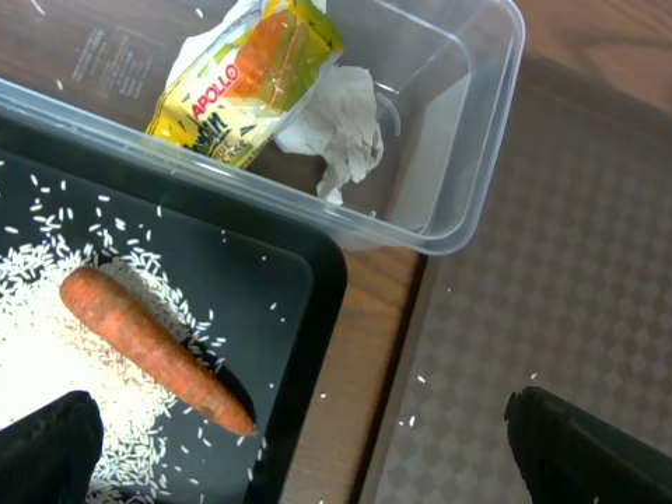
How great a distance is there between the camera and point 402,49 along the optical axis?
0.870ft

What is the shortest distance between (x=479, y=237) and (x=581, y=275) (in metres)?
0.081

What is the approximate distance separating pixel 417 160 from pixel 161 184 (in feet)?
0.499

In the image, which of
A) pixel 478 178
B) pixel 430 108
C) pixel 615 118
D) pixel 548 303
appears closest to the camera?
pixel 478 178

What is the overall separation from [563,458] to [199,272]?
216 millimetres

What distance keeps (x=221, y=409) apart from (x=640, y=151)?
34.7 cm

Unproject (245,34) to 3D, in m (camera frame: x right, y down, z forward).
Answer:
(-0.045, -0.107, 0.221)

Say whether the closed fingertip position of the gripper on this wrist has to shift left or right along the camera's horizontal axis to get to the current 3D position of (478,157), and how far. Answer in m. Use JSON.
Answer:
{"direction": "right", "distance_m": 0.071}

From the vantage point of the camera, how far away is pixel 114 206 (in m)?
0.251

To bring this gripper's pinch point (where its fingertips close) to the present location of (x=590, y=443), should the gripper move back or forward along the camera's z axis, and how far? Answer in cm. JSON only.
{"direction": "back", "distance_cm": 2.1}

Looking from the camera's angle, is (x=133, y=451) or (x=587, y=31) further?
(x=587, y=31)

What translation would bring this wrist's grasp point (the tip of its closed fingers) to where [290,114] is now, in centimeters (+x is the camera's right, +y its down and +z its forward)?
(-1.5, -10.3, 13.2)

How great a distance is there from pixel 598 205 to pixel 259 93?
256 mm

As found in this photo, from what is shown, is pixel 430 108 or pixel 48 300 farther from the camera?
pixel 430 108

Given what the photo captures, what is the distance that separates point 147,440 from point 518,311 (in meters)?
0.243

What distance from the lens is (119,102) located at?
258mm

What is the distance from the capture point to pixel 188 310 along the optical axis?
0.256 meters

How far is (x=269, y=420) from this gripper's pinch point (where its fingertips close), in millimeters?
182

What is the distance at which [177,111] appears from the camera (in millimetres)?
230

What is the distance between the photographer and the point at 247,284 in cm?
26.7

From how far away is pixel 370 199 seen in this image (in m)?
0.294

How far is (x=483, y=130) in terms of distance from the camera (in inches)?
8.34

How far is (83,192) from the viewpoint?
0.247 metres

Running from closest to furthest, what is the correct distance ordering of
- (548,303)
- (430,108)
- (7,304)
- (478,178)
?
(478,178), (7,304), (430,108), (548,303)

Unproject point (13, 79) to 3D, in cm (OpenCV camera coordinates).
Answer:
(-18.5, -9.9, 24.5)

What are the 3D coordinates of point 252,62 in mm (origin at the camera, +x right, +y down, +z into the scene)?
(-41, -93, 221)
